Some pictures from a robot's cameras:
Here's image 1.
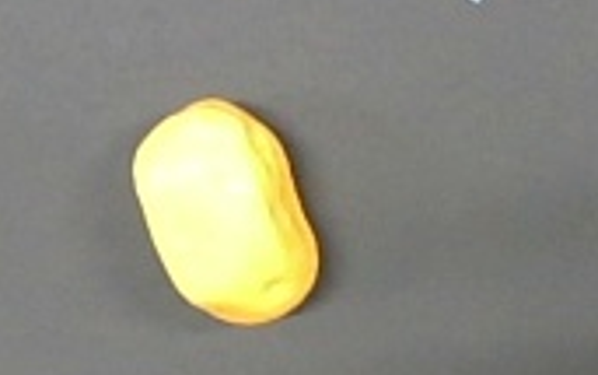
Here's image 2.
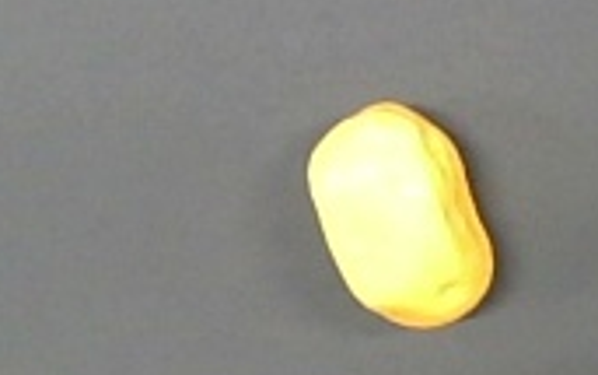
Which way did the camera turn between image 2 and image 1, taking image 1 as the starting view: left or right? Left
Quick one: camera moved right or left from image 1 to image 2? Left
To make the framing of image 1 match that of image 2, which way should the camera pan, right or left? Left
